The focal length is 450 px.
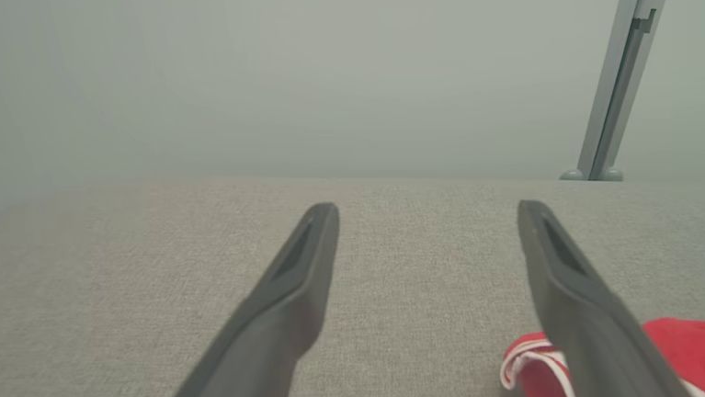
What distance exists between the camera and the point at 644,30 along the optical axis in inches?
23.28

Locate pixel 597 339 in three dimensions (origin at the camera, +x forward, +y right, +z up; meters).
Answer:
(0.065, 0.038, -0.022)

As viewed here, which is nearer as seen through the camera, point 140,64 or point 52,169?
point 140,64

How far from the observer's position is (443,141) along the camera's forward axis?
2.247 feet

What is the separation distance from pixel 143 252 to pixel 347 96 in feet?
1.288

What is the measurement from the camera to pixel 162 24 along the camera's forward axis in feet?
2.035

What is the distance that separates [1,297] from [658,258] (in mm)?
429

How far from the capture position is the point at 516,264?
0.970 feet

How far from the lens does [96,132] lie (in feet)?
2.296

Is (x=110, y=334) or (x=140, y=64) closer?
(x=110, y=334)

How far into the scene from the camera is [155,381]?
0.783ft

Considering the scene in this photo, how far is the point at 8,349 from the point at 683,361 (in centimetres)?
33.3

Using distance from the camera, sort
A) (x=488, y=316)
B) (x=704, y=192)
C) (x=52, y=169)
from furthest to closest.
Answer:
(x=52, y=169)
(x=704, y=192)
(x=488, y=316)

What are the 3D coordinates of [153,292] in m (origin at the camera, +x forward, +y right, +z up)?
(0.297, -0.118, -0.057)

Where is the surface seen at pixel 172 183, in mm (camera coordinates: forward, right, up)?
(429, -155, 14)

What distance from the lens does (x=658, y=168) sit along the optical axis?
2.298 feet

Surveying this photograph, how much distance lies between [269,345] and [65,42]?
704mm

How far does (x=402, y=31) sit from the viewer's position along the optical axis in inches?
23.92

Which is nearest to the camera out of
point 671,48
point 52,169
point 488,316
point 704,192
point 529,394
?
point 529,394

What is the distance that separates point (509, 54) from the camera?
614 millimetres

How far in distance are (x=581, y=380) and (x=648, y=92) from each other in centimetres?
74.1

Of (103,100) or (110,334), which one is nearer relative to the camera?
(110,334)

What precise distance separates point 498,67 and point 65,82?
1.945ft
